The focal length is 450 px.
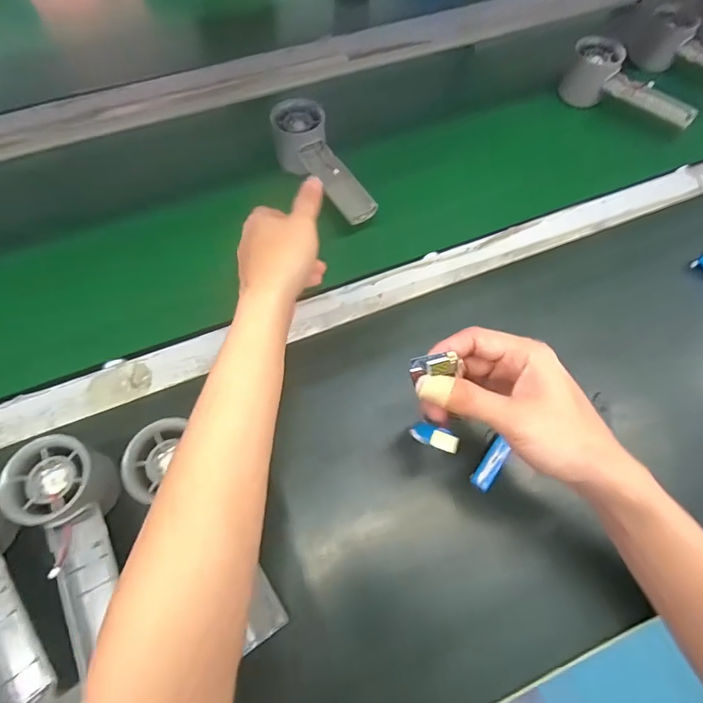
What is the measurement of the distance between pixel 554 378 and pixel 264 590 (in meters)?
0.236

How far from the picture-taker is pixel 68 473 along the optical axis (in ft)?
1.020

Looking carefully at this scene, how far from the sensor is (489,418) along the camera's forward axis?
0.261 m

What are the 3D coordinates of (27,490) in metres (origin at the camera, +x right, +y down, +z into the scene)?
(-0.220, 0.094, 0.303)

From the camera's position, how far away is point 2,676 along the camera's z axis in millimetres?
278

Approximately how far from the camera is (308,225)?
337 millimetres

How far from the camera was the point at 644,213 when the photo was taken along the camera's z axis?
1.583 feet

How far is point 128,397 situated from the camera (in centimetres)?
38.3

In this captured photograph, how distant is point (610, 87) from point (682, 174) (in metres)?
0.135

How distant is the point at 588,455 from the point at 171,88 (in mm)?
632

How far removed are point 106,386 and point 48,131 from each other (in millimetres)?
353

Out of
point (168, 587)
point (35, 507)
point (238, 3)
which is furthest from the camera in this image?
point (238, 3)

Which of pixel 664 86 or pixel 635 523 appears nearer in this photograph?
pixel 635 523

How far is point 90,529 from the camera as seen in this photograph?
31.2cm

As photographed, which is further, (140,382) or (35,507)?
(140,382)

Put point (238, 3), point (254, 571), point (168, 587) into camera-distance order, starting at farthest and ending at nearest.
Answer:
1. point (238, 3)
2. point (254, 571)
3. point (168, 587)

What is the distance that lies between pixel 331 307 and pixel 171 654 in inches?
11.50

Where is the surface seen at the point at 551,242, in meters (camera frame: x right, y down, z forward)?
(0.205, -0.112, 0.457)

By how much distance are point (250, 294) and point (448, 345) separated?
134mm

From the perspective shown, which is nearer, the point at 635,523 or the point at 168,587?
the point at 168,587

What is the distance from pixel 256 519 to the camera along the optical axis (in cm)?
25.4

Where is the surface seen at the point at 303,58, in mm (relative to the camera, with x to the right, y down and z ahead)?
(-63, -385, 588)

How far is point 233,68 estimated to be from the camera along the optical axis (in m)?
0.594
